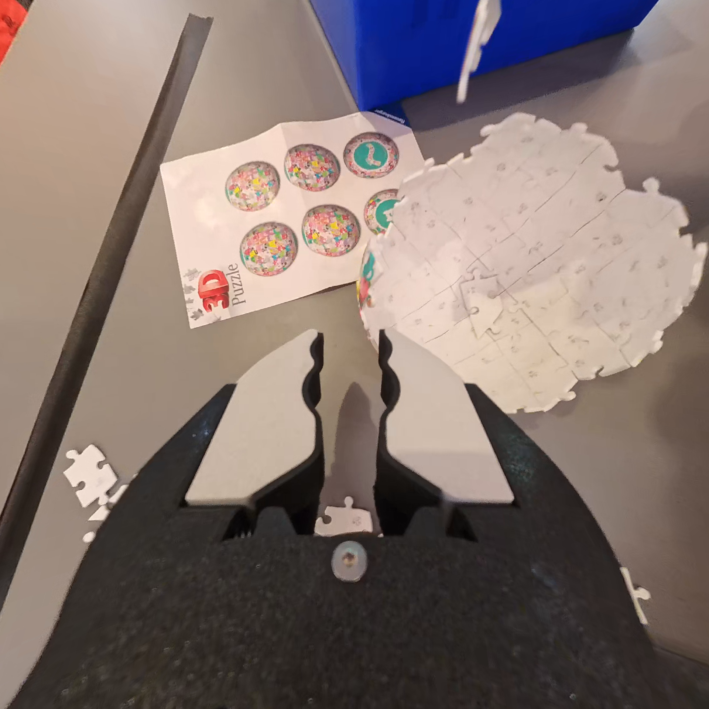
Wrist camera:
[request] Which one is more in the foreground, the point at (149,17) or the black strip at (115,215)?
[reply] the black strip at (115,215)
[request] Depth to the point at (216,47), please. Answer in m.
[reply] 0.272 m
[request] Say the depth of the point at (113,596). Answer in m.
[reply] 0.048 m
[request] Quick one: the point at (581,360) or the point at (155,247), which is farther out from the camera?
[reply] the point at (155,247)
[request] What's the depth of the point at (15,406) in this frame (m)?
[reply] 0.207 m
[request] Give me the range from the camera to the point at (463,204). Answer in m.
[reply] 0.154 m
